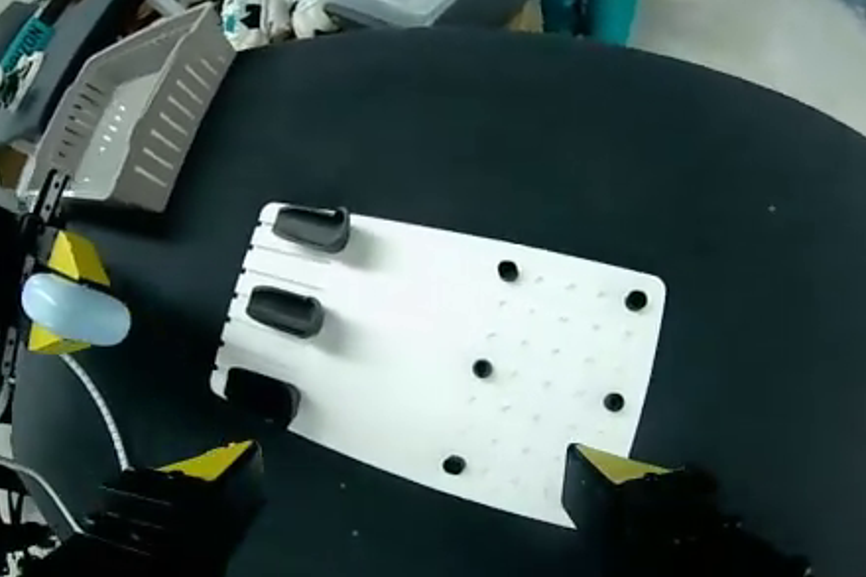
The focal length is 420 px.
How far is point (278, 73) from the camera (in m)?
0.365
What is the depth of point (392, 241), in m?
0.277
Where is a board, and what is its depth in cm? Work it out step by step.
Pixel: (369, 306)
Endpoints: (402, 477), (469, 234)
Size in the image = √((469 − 402)² + (477 − 234)²) = 252 px
Real size ≈ 16.0 cm
Distance = focal length × real size / size in the image = 420 × 16.0 / 252 = 26.7 cm
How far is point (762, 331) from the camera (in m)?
0.201
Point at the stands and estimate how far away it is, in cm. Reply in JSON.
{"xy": [284, 312], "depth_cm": 25.4}
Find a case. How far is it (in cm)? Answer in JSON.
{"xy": [77, 308], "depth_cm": 12.4}
